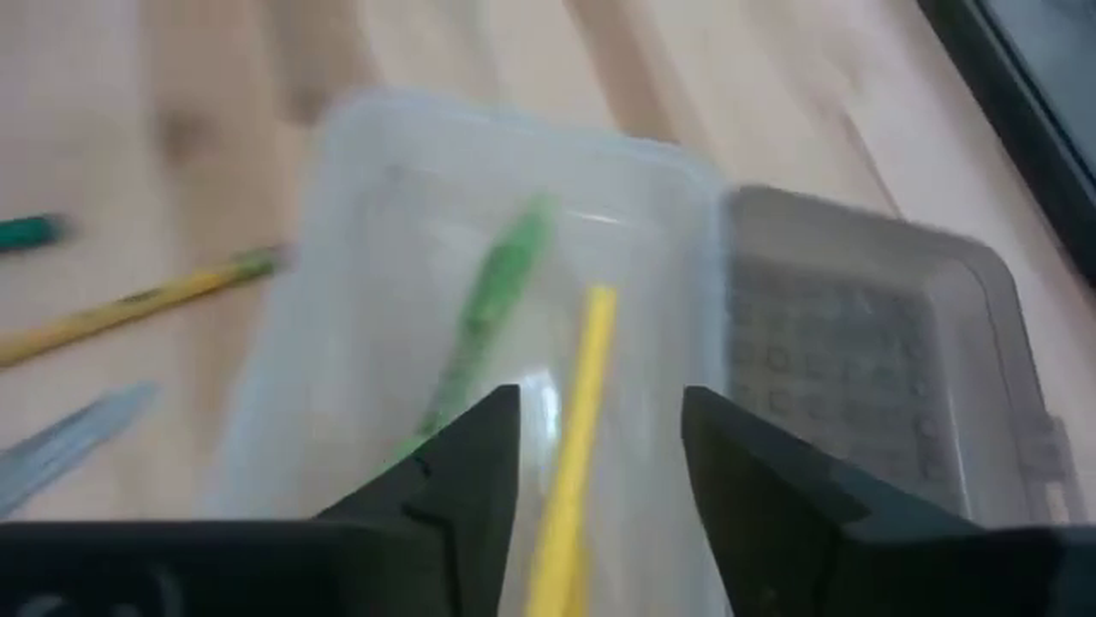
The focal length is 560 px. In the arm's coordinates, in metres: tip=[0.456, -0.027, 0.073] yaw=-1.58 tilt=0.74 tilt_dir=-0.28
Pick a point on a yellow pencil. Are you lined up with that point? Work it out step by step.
Yellow pencil: at (572, 427)
Spot straight below the gripper: (521, 451)
Error right in the picture ≈ 0.016 m
Error up in the picture ≈ 0.007 m
Picture right, in the arm's axes = (cos(yaw), sin(yaw)) = (cos(-1.58), sin(-1.58)) = (-0.009, -1.000)
Picture up, in the arm's axes = (-sin(yaw), cos(yaw)) = (1.000, -0.009)
Move = error right · picture right + error up · picture up = 0.016 · (-0.009, -1.000) + 0.007 · (1.000, -0.009) = (0.007, -0.016) m
Target = tip + move = (0.456, -0.027) + (0.007, -0.016) = (0.463, -0.043) m
Length of the move = √(0.007² + (-0.016)²) = 0.017 m
Lined up (within 0.02 m)? 0.017 < 0.02, so yes
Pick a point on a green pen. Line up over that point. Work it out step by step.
Green pen: at (488, 281)
Spot straight below the gripper: (521, 451)
Error right in the picture ≈ -0.014 m
Error up in the picture ≈ 0.056 m
Picture right, in the arm's axes = (cos(yaw), sin(yaw)) = (cos(-1.58), sin(-1.58)) = (-0.009, -1.000)
Picture up, in the arm's axes = (-sin(yaw), cos(yaw)) = (1.000, -0.009)
Move = error right · picture right + error up · picture up = -0.014 · (-0.009, -1.000) + 0.056 · (1.000, -0.009) = (0.056, 0.013) m
Target = tip + move = (0.456, -0.027) + (0.056, 0.013) = (0.512, -0.014) m
Length of the move = √(0.056² + 0.013²) = 0.057 m
Already lined up (within 0.02 m)? 0.057 ≥ 0.02, so no
